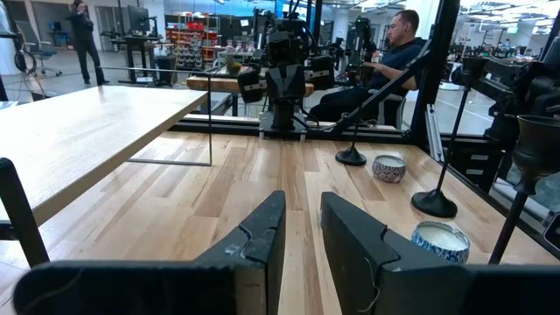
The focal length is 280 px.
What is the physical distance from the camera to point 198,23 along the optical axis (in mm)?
3045

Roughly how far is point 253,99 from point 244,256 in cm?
55.2

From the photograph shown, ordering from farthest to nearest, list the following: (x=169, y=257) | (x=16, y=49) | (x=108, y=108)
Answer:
(x=16, y=49) → (x=108, y=108) → (x=169, y=257)

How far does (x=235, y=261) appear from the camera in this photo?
5.8 cm

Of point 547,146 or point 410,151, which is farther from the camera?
point 410,151

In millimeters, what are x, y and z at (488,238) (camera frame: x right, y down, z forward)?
(281, 107, 381)

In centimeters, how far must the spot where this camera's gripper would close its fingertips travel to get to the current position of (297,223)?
28.9

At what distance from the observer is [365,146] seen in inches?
28.28

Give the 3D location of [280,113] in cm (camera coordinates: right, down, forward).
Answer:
(-0.3, -12.1, 73.7)

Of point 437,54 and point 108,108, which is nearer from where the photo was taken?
point 108,108

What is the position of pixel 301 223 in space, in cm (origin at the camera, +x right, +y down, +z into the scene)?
(2.7, 8.7, 39.0)

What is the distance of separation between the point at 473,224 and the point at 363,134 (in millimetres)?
419

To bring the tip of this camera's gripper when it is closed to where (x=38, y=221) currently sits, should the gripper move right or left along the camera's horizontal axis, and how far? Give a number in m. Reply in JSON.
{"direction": "left", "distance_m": 0.156}

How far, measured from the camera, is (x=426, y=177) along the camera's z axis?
0.55 m

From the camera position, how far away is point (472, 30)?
244.7 cm

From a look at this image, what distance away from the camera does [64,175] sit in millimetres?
207

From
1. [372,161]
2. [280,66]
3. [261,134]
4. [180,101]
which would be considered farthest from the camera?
[261,134]

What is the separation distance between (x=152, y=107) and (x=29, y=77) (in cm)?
434.4

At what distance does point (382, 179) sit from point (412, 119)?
0.34 meters

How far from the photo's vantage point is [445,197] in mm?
463

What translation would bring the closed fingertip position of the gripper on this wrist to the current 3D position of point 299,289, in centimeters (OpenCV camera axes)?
(0.8, 11.4, 18.1)

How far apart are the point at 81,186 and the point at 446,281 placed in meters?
0.24

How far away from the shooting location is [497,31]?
2394 mm

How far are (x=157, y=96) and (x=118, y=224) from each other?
8.62 inches

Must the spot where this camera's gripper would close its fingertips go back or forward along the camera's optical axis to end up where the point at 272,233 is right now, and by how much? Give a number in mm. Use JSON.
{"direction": "back", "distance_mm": 37}

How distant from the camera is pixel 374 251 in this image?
0.06 meters

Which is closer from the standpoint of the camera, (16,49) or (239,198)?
(239,198)
